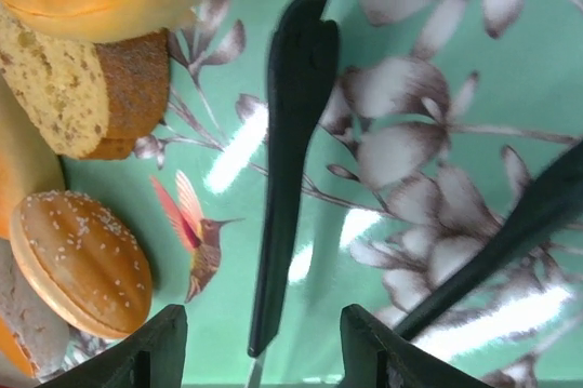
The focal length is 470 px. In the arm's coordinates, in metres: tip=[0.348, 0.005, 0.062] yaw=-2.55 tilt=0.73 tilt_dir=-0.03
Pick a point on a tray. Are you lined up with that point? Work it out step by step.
Tray: at (480, 79)
Spot straight below the gripper: (280, 299)
Offset right in the image ≈ 0.042 m
Offset up in the image ≈ 0.069 m
Image right, in the arm's axes = (cos(yaw), sin(yaw)) = (cos(-2.55), sin(-2.55)) = (-0.830, -0.558)
Image up, in the arm's axes = (-sin(yaw), cos(yaw)) = (0.558, -0.830)
Move = offset right * image right + offset up * image up = 0.042 * (-0.830, -0.558) + 0.069 * (0.558, -0.830) = (0.004, -0.081) m
Goal = tip + move = (0.348, 0.005) + (0.004, -0.081) = (0.352, -0.076) m
Length of the move = sqrt(0.004^2 + (-0.081)^2) = 0.081 m
Lined up (within 0.02 m)? 0.081 >= 0.02, so no
